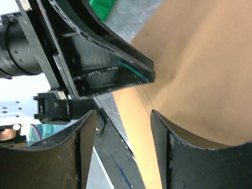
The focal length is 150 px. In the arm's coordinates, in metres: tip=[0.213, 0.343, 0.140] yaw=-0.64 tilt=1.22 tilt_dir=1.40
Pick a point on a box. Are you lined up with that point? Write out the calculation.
Box: at (204, 59)
Going straight down, the gripper lands at: (158, 112)
Gap right in the picture ≈ 0.056 m
Gap up in the picture ≈ 0.053 m
Picture right, in the arm's axes = (cos(yaw), sin(yaw)) = (cos(-0.64), sin(-0.64)) = (0.802, -0.597)
Picture up, in the arm's axes = (-sin(yaw), cos(yaw)) = (0.597, 0.802)
Move = gap right · picture right + gap up · picture up = 0.056 · (0.802, -0.597) + 0.053 · (0.597, 0.802) = (0.077, 0.009) m
Goal = tip + move = (0.213, 0.343) + (0.077, 0.009) = (0.290, 0.352) m
Distance to move = √(0.077² + 0.009²) = 0.078 m
Lined up (within 0.02 m)? 0.078 ≥ 0.02, so no
